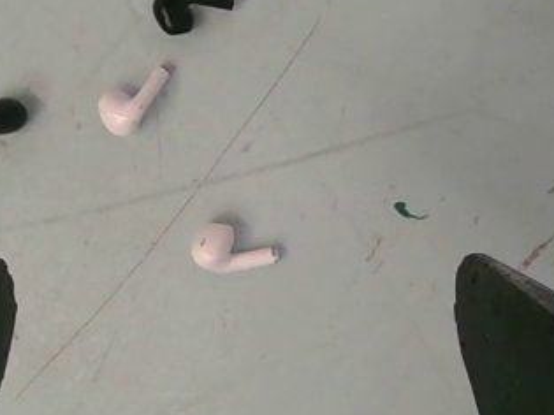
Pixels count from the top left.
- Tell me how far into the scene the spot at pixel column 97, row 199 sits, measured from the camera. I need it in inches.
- approximately 11.7 inches
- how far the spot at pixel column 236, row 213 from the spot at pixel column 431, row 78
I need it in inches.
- approximately 3.5 inches
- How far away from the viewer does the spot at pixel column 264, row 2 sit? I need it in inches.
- approximately 11.5 inches
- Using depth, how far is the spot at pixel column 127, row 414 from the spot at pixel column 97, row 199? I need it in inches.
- approximately 3.3 inches
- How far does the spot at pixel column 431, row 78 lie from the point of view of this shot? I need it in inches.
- approximately 11.2 inches
